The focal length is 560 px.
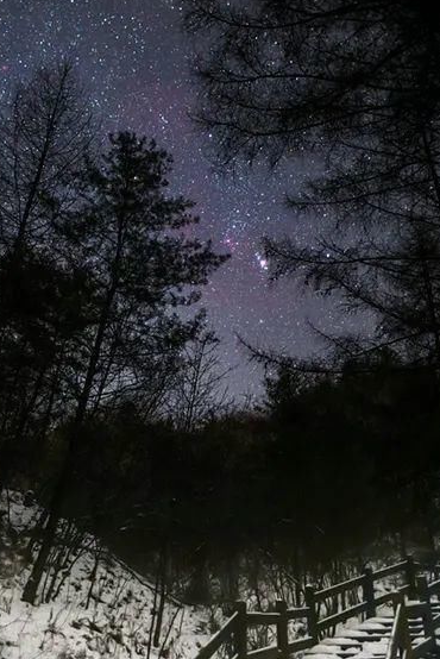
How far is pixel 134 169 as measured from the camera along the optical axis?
1525cm

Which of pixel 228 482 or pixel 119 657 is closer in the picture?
pixel 119 657

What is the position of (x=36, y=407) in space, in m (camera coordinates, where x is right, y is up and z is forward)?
(-5.13, -2.18, 15.15)

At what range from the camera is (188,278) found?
15.0 metres

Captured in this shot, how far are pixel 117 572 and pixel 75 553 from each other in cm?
190

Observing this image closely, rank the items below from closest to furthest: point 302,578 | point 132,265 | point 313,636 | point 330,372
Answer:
point 330,372 < point 313,636 < point 132,265 < point 302,578

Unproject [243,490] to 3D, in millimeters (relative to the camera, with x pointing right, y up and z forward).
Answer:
(945, -6759, 22928)

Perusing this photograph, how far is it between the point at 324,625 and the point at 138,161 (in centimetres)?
1200

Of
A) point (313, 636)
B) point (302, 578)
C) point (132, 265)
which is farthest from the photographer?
point (302, 578)

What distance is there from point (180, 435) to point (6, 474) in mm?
6307

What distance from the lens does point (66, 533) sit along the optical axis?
569 inches

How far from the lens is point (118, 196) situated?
1485 centimetres

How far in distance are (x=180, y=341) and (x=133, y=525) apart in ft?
24.6

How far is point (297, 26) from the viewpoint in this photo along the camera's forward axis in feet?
20.0

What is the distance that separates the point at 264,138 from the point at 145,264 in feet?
28.0

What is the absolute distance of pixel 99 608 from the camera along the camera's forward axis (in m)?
12.8

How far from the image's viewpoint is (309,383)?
7.82m

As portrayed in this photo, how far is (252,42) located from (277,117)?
2.71 ft

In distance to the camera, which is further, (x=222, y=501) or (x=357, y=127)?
(x=222, y=501)

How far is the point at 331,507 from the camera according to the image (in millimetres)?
20818

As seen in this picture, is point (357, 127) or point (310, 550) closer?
point (357, 127)

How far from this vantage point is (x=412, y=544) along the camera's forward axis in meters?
29.5

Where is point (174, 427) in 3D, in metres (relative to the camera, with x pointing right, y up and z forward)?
(-1.64, -3.50, 19.47)
